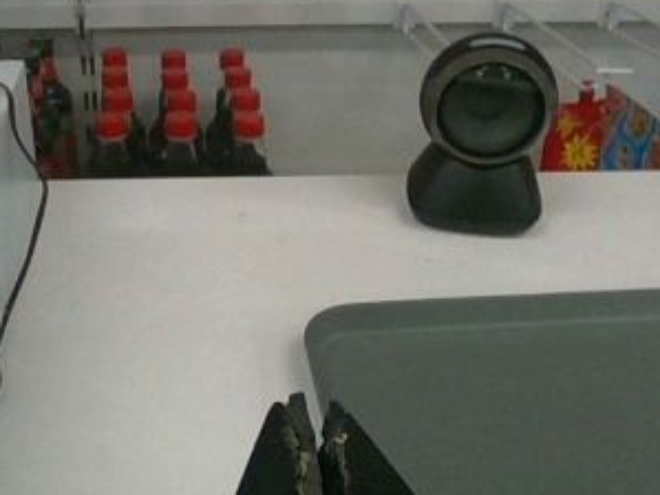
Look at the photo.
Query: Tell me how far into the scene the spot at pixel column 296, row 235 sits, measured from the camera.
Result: 638 mm
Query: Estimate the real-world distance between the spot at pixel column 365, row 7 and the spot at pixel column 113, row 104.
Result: 360 mm
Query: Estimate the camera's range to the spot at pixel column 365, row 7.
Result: 1106 mm
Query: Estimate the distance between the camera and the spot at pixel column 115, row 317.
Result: 540 mm
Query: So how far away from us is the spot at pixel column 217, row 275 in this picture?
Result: 589 mm
